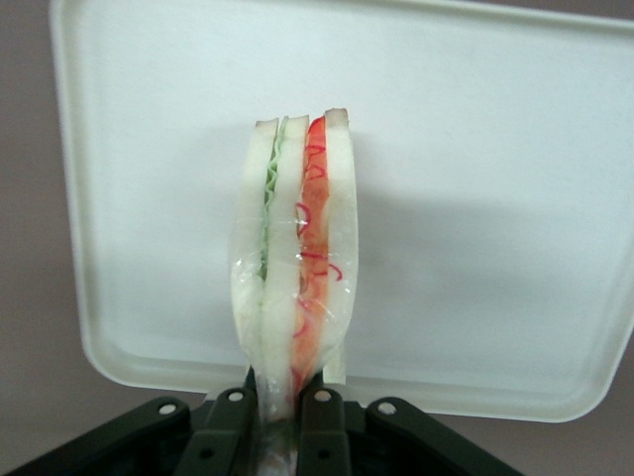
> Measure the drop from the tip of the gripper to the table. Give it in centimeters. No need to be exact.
11 centimetres.
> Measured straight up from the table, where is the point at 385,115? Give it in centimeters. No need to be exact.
0 centimetres.
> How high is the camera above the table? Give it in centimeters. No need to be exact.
25 centimetres.
